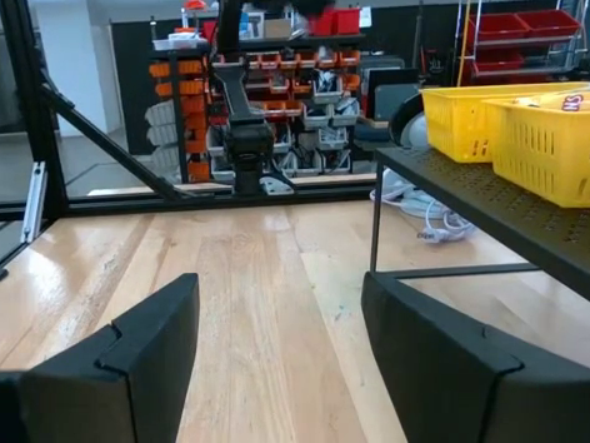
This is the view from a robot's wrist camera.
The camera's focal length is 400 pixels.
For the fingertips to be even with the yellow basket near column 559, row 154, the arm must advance 5.2 in.
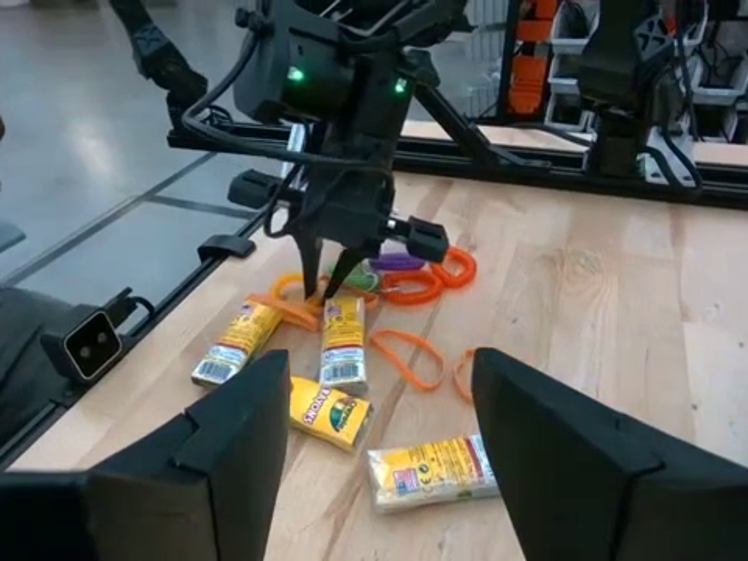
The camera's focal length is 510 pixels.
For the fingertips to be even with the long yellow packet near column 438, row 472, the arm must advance 5.5 in.
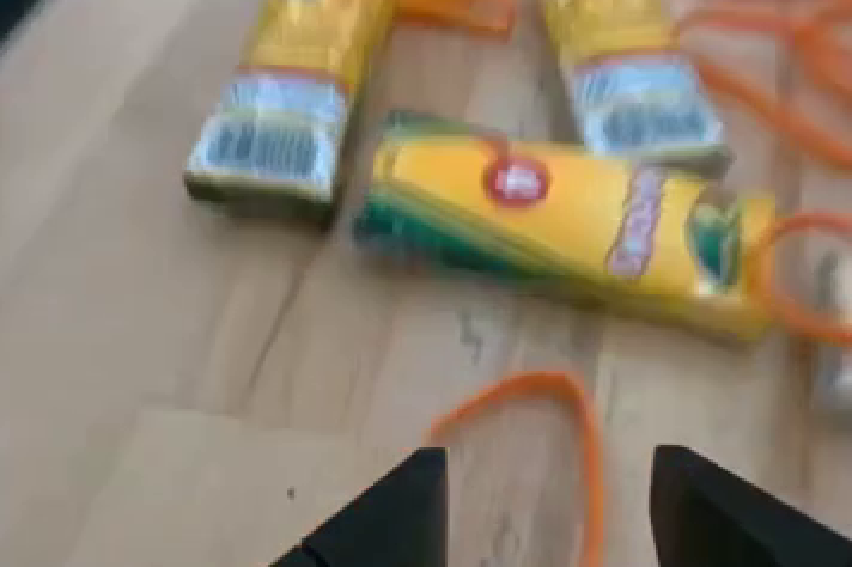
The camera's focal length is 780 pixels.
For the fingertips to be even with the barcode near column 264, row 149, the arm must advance 3.6 in.
